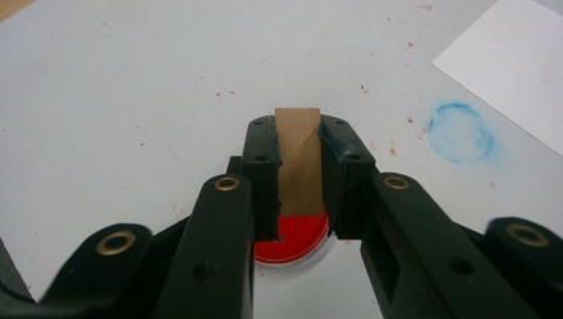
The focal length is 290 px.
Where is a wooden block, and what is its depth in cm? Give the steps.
Location: (298, 121)
Opposite edges: (297, 108), (301, 215)
Size in pixels = sqrt((301 - 297)^2 + (215 - 108)^2) = 107 px
Real size ≈ 3.9 cm
Depth = focal length * real size / size in pixels = 290 * 3.9 / 107 = 10.6 cm
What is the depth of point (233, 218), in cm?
6.5
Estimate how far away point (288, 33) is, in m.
0.257
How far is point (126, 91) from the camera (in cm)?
25.1
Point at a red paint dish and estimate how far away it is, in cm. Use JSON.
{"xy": [303, 229], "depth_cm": 18.8}
